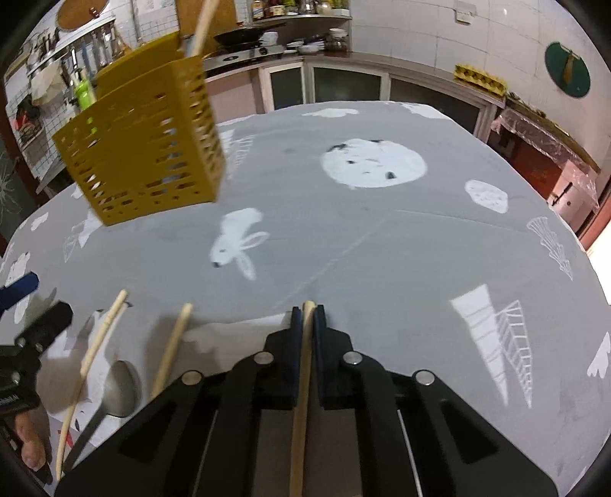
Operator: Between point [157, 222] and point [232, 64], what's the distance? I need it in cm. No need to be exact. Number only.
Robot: 117
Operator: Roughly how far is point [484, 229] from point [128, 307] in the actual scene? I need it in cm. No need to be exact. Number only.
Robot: 29
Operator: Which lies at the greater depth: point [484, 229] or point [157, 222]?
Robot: point [157, 222]
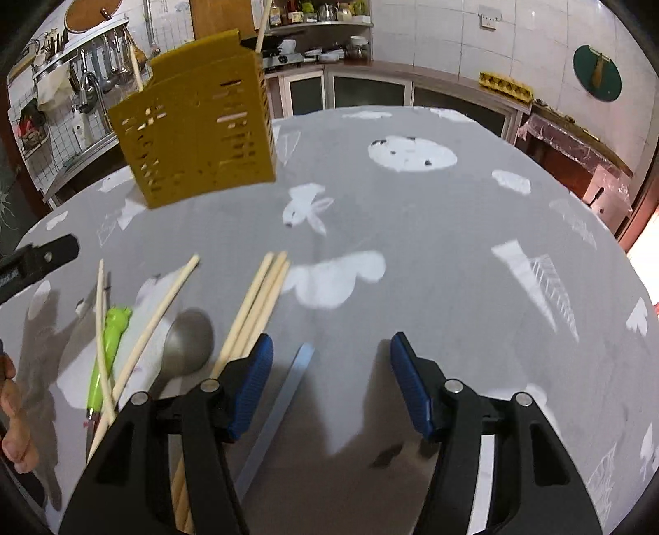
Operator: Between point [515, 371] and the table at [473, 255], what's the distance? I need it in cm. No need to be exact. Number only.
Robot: 9
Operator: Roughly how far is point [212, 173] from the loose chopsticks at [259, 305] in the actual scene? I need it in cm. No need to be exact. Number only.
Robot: 16
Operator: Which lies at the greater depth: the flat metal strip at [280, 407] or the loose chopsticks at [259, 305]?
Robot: loose chopsticks
